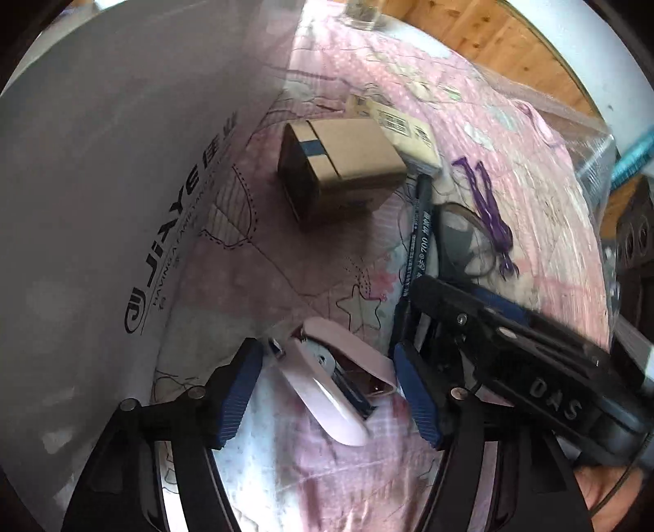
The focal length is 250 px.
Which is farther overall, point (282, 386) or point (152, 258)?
point (282, 386)

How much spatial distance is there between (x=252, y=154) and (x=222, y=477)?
192mm

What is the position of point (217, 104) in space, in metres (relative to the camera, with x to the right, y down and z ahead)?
(-0.042, -0.067, 0.074)

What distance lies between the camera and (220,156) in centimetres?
10.6

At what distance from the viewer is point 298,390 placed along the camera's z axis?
0.321ft

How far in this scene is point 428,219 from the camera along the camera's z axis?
0.521 ft

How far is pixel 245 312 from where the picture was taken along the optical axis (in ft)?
0.39

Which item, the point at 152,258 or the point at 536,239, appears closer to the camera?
the point at 152,258

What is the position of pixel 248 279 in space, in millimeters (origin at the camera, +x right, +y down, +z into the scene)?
(-40, 1, 125)

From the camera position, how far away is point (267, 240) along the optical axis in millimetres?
133

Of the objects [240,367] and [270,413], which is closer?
[240,367]

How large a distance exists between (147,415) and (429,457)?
0.16m

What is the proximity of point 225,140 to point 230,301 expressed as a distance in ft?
0.26

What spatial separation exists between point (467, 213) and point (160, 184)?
0.683 ft

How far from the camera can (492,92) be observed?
344 millimetres

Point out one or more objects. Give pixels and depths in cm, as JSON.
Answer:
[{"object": "black marker pen", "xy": [421, 229], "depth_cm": 15.5}, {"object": "brown cardboard box", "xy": [343, 164], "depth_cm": 10.6}, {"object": "pink stapler", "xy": [331, 389], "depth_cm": 9.3}, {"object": "cream packet", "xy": [405, 131], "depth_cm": 15.6}]

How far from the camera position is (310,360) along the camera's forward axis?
97mm

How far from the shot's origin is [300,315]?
128 millimetres
